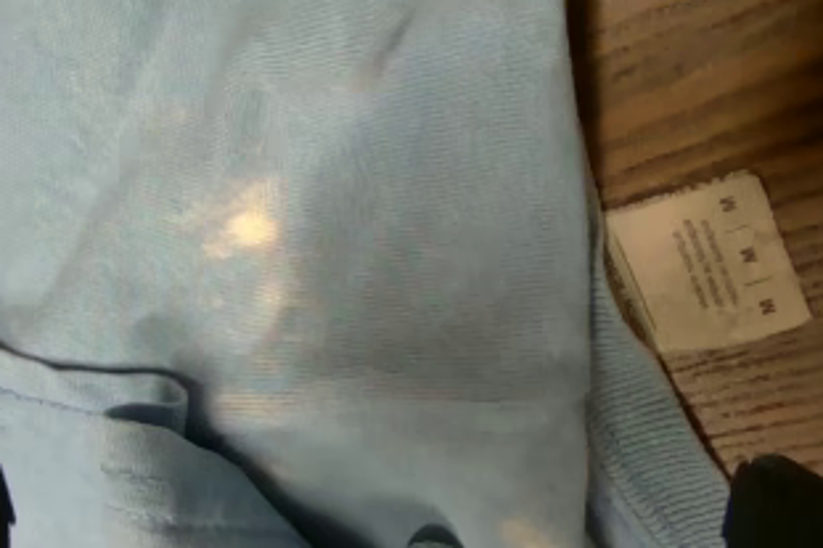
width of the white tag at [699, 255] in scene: 1.0 inches.
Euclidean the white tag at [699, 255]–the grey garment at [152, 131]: 3.9 inches.
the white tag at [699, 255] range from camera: 5.3 inches.
